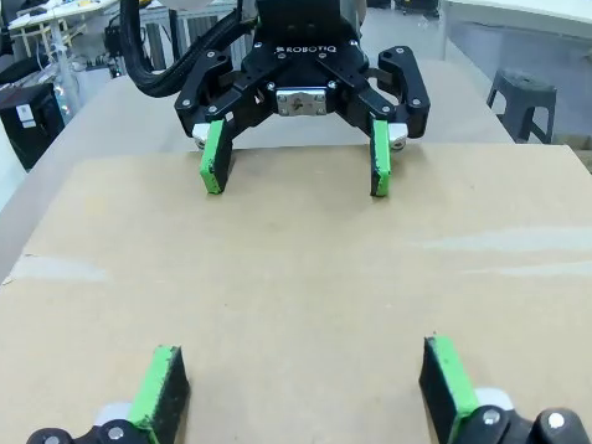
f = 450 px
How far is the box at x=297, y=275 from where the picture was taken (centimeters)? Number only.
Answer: 19.2
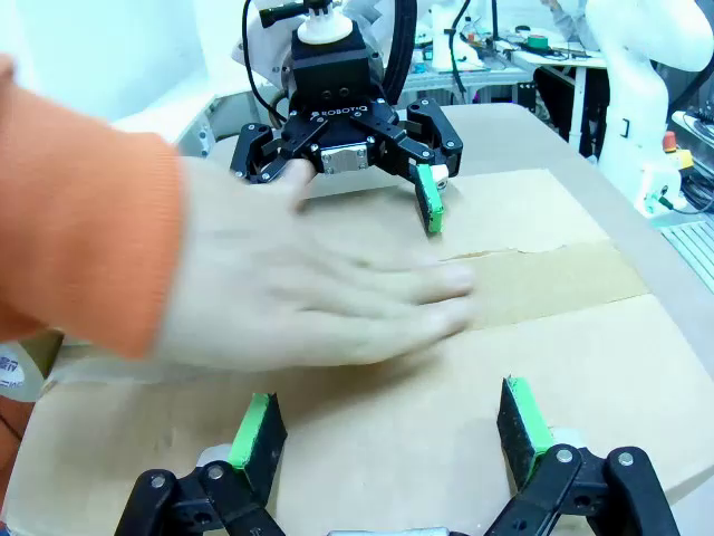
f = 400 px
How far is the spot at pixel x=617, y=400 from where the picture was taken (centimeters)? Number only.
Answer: 12.6
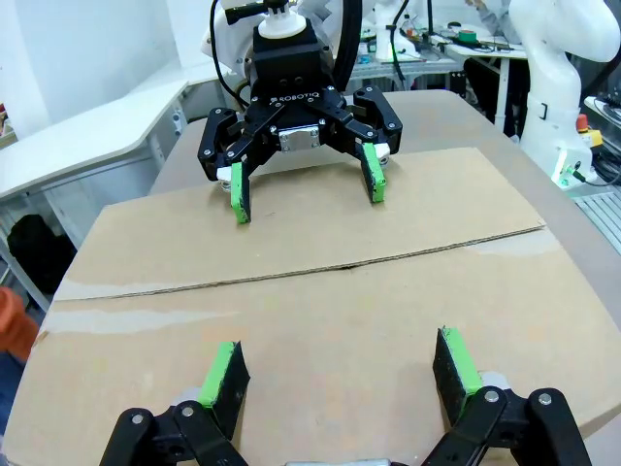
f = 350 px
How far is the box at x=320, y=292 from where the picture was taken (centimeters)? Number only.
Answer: 17.4
